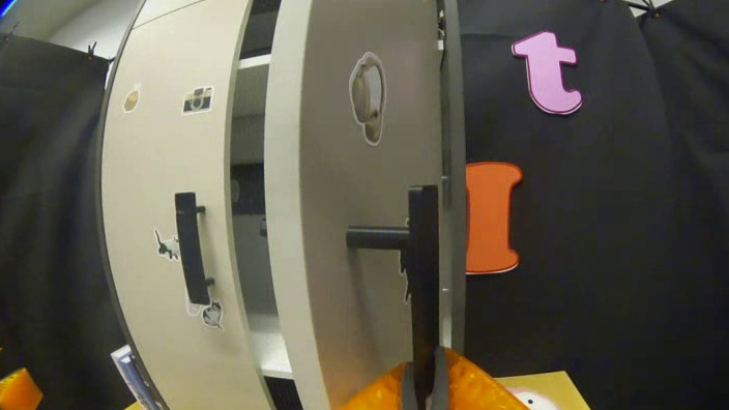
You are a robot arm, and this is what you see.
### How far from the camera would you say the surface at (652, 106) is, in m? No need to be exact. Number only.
0.62

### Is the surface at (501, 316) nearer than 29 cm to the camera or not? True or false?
False.

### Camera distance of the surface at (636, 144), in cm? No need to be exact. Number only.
63

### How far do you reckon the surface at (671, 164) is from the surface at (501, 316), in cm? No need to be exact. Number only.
68

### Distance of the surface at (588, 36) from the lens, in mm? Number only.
647

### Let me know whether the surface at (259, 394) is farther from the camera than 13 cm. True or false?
True.

